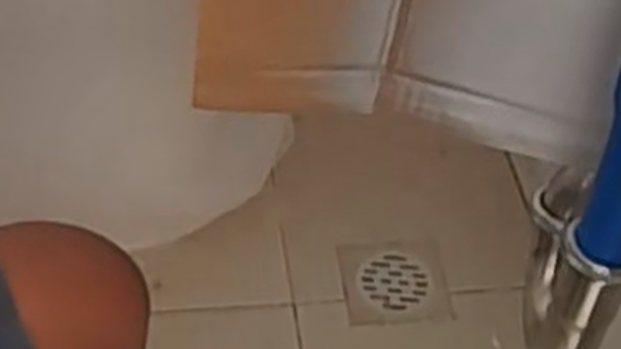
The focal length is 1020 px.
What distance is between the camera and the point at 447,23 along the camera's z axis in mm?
518

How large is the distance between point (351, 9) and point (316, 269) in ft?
1.732

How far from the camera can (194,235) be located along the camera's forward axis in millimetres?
1033

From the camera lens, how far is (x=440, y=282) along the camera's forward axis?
1.013m

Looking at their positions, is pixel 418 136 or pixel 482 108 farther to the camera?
pixel 418 136

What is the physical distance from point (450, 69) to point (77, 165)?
479mm

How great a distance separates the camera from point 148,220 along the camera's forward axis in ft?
3.195

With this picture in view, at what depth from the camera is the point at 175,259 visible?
101.2 cm

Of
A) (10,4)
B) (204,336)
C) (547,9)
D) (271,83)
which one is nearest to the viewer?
(547,9)

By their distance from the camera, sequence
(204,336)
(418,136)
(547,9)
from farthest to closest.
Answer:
(418,136), (204,336), (547,9)

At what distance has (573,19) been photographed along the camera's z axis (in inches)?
19.42

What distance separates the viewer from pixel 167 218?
969 mm

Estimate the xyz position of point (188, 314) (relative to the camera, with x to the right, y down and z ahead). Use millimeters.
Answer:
(-114, 131, 965)

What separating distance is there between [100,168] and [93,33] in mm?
177

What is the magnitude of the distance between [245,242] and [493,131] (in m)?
0.513

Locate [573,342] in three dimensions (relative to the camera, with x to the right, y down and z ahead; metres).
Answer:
(0.134, 0.086, 0.524)

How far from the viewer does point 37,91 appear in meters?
0.847

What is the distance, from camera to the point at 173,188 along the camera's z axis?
939 mm

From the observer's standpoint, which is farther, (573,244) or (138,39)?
(138,39)

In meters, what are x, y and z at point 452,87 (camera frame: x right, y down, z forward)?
(0.076, -0.047, 0.546)

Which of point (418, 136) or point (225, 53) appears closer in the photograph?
point (225, 53)

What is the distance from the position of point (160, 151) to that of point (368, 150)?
0.315 metres

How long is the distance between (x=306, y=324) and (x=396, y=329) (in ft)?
0.280
